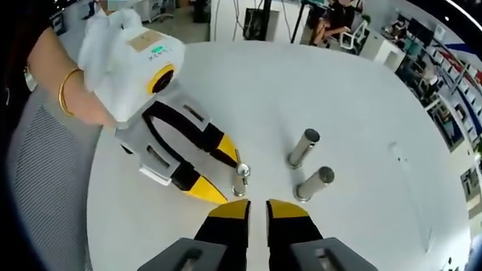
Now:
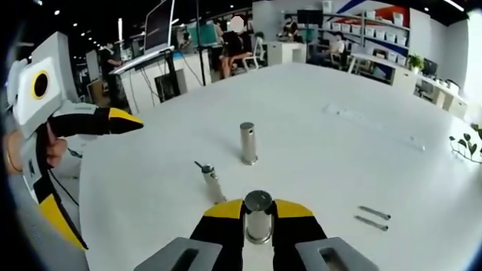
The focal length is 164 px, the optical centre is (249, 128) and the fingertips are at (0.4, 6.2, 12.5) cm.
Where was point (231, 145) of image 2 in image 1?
[286, 137]
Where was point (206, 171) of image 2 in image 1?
[239, 173]
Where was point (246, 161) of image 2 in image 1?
[291, 163]
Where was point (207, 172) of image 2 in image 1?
[239, 174]
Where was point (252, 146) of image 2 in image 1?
[304, 158]
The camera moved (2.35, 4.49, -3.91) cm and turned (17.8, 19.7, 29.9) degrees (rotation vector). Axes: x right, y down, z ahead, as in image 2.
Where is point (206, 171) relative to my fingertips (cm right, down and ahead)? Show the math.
Same point in image 1: (239, 173)
Lens distortion: small
Without the rotation = (239, 173) rotated by (-17.8, -19.7, -29.9) degrees = (220, 253)
Shift in y = 253 - 171 = 82 px
Pixels from centre = 253 - 128 = 125 px
Depth = (focal length · move down - pixels from centre · move ahead) / shift = (164 · 4.49 - 125 · (-3.91)) / 82 = (736.36 - (-488.75)) / 82 = 1225.11 / 82 = 14.9 cm
Right of the camera ≈ -4.2 cm
Down from the camera ≈ 4.1 cm
Offset = (right, down, depth) - fingertips = (-4.2, 4.1, 14.9) - (0.4, 6.2, 12.5) = (-4.6, -2.1, 2.4) cm
If I closed now, would that point be between the fingertips? no
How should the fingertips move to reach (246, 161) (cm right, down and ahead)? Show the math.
Same point in image 1: (291, 163)
Lens distortion: small
Without the rotation = (291, 163) rotated by (-17.8, -19.7, -29.9) degrees = (263, 203)
Shift in y = 203 - 161 = 42 px
Pixels from centre = 203 - 128 = 75 px
Depth = (focal length · move down - pixels from centre · move ahead) / shift = (164 · 4.49 - 75 · (-3.91)) / 42 = (736.36 - (-293.25)) / 42 = 1029.61 / 42 = 24.5 cm
Right of the camera = (x - centre x) · depth / focal length = (246 - 249) · 24.5 / 164 = -0.4 cm
Down from the camera = (y - centre y) · depth / focal length = (161 - 128) · 24.5 / 164 = 4.9 cm
Offset = (right, down, depth) - fingertips = (-0.4, 4.9, 24.5) - (0.4, 6.2, 12.5) = (-0.8, -1.3, 12.0) cm
If I closed now, would that point be between the fingertips? no
